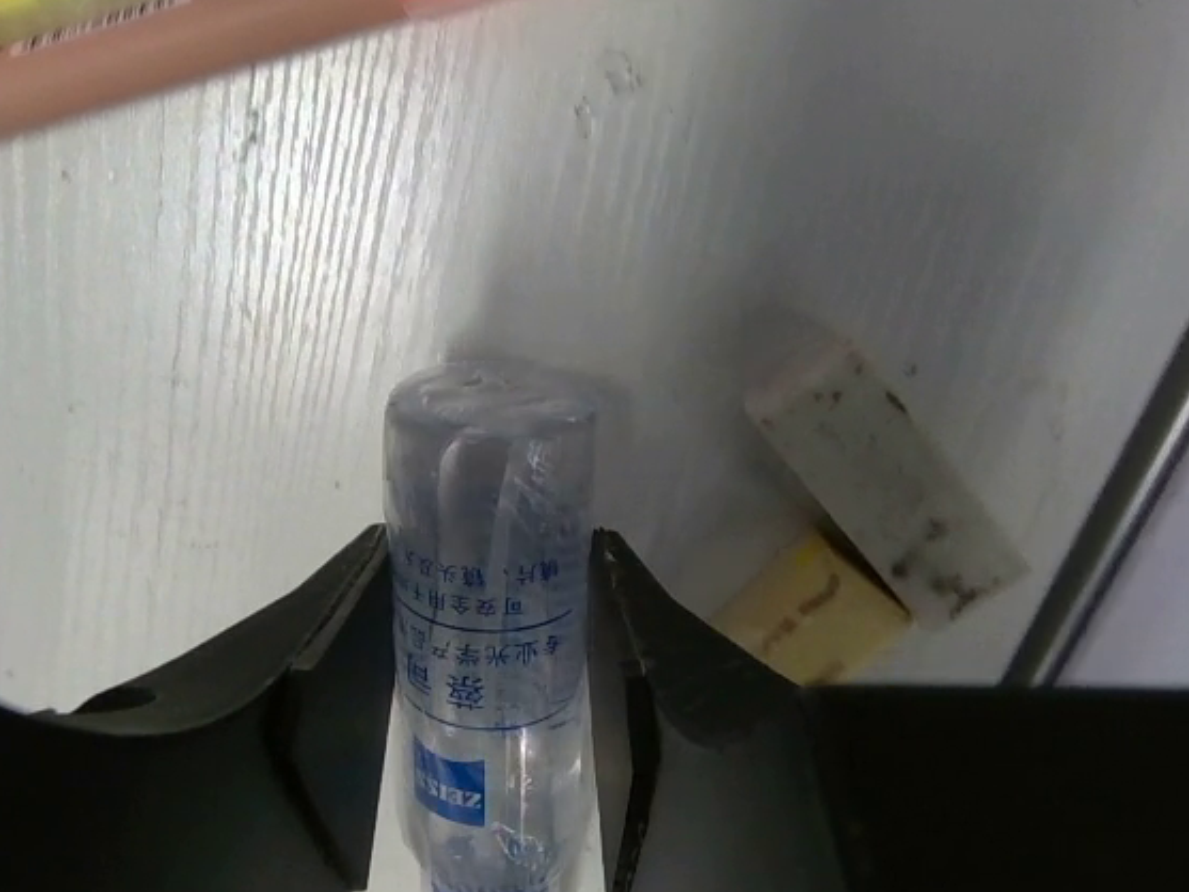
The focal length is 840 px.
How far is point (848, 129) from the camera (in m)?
0.128
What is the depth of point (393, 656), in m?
0.133
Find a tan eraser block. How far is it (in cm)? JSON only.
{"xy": [812, 615], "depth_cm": 14.6}
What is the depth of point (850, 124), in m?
0.128
